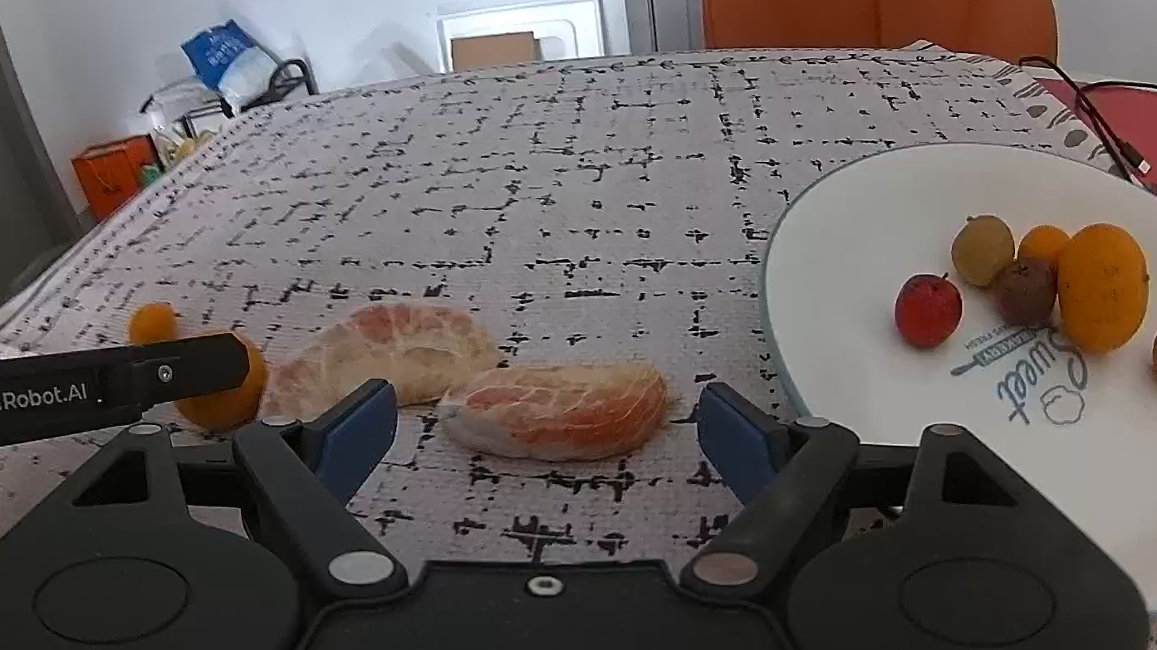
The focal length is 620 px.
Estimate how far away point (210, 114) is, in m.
1.834
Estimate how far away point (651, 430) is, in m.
0.176
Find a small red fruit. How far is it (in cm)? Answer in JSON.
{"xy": [926, 302], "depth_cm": 17.3}
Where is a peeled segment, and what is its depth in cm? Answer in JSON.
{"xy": [566, 411], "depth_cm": 16.9}
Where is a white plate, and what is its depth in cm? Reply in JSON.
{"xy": [894, 392], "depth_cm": 16.7}
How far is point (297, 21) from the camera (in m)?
1.764
